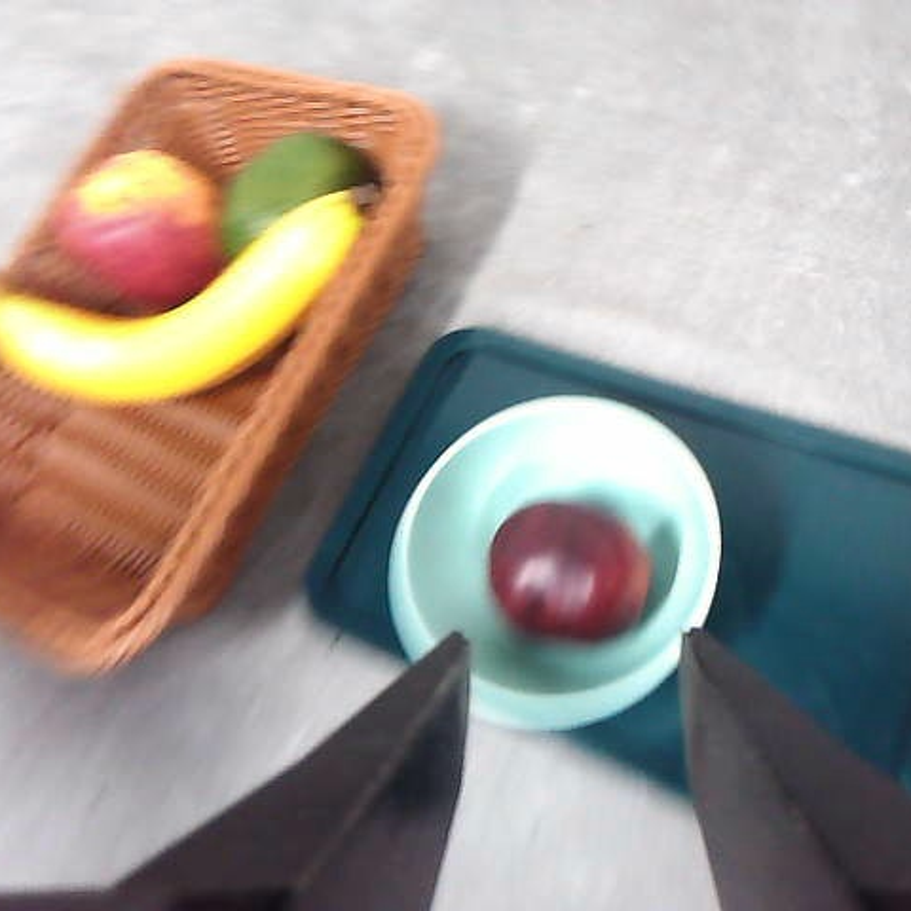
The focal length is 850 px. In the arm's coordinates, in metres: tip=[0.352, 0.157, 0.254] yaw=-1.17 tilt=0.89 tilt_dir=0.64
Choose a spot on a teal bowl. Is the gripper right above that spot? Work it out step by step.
Teal bowl: at (446, 530)
Where the gripper would land: (739, 813)
Gap right in the image ≈ -0.100 m
Gap up in the image ≈ 0.100 m
Image right, in the arm's axes = (cos(yaw), sin(yaw)) = (cos(-1.17), sin(-1.17)) = (0.390, -0.921)
Image up, in the arm's axes = (-sin(yaw), cos(yaw)) = (0.921, 0.390)
Move = gap right × image right + gap up × image up = -0.100 × (0.390, -0.921) + 0.100 × (0.921, 0.390) = (0.053, 0.131) m
New position = tip + move = (0.352, 0.157) + (0.053, 0.131) = (0.405, 0.288) m
Distance to move = √(0.053² + 0.131²) = 0.141 m
Lined up (within 0.02 m)? 0.141 ≥ 0.02, so no
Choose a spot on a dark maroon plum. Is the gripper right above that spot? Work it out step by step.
Dark maroon plum: at (570, 570)
Where the gripper would land: (739, 813)
Gap right in the image ≈ -0.046 m
Gap up in the image ≈ 0.075 m
Image right, in the arm's axes = (cos(yaw), sin(yaw)) = (cos(-1.17), sin(-1.17)) = (0.390, -0.921)
Image up, in the arm's axes = (-sin(yaw), cos(yaw)) = (0.921, 0.390)
Move = gap right × image right + gap up × image up = -0.046 × (0.390, -0.921) + 0.075 × (0.921, 0.390) = (0.051, 0.072) m
New position = tip + move = (0.352, 0.157) + (0.051, 0.072) = (0.403, 0.229) m
Distance to move = √(0.051² + 0.072²) = 0.088 m
Lined up (within 0.02 m)? 0.088 ≥ 0.02, so no
